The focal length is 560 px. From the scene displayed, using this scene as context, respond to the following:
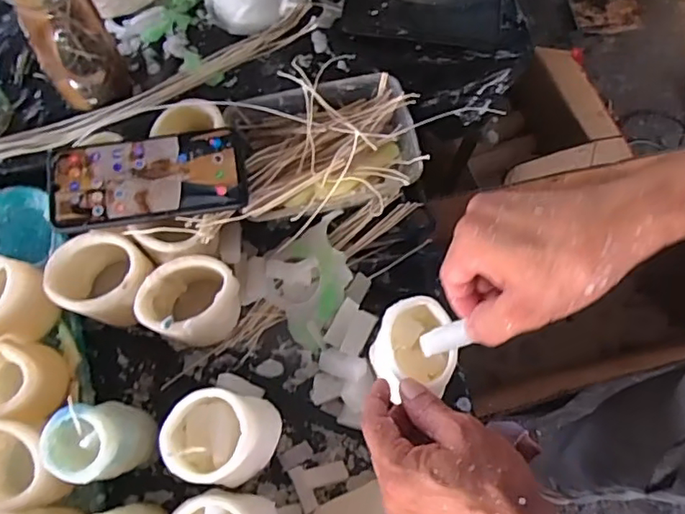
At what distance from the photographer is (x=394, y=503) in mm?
343

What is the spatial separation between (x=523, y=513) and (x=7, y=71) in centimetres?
57.8

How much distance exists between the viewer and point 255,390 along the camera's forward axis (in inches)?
19.15

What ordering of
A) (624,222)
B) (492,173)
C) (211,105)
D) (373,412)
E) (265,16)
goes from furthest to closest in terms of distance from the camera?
(492,173), (265,16), (211,105), (373,412), (624,222)

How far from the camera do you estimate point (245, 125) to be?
0.525m

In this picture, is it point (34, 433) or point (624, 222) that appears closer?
point (624, 222)

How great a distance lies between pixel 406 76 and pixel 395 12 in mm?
63

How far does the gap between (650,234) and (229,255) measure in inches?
13.68

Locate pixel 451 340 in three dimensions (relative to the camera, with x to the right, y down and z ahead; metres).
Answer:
(0.076, 0.058, 0.392)

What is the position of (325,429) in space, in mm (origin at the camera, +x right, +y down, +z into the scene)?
(-15, 152, 497)

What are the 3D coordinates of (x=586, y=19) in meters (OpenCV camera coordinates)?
(0.622, -0.606, 1.436)

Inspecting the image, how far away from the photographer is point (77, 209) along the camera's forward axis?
45.1cm

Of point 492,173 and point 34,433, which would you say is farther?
point 492,173

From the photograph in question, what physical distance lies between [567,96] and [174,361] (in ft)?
3.441

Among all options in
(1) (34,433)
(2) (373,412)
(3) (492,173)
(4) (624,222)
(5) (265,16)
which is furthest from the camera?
(3) (492,173)

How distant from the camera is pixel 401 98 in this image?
1.678 ft

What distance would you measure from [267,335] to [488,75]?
0.340 m

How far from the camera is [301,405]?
0.505 meters

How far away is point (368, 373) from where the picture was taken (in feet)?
1.581

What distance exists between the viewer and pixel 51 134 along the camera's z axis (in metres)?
0.521

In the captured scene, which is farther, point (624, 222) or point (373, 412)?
point (373, 412)

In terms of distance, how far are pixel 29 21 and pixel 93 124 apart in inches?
4.05

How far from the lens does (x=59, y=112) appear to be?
531 mm
